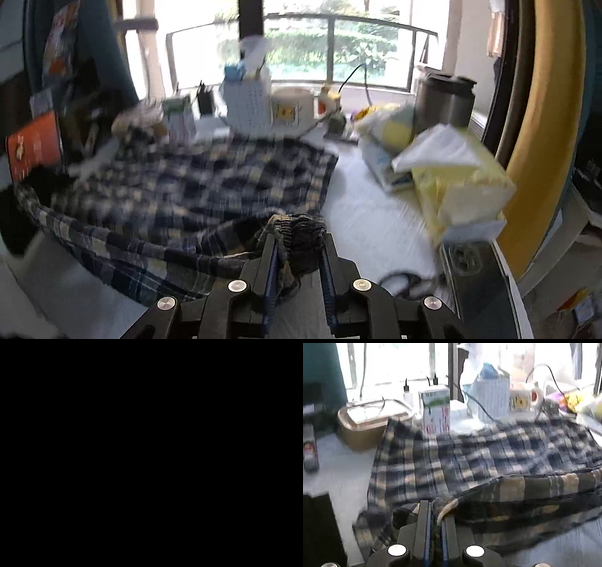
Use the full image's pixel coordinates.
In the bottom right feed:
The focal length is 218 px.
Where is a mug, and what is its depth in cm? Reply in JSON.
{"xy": [523, 400], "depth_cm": 57.4}
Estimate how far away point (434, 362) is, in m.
2.064
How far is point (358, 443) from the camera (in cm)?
43.0
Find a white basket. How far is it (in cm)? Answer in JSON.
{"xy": [491, 395], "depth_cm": 53.5}
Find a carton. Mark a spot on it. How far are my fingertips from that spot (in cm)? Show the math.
Where the fingertips would meet: at (434, 508), depth ≈ 13.1 cm
Carton: at (436, 411), depth ≈ 48.5 cm
Forward = object depth - fingertip depth = 48.5 - 13.1 = 35.4 cm
Right of the fingertips ≈ 0.4 cm
Down from the fingertips ≈ -12.6 cm
Straight-line distance = √(forward² + right² + down²) = √(35.4² + 0.4² + (-12.6)²) = 37.6 cm
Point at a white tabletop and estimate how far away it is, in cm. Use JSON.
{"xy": [597, 548], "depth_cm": 20.1}
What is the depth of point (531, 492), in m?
0.138
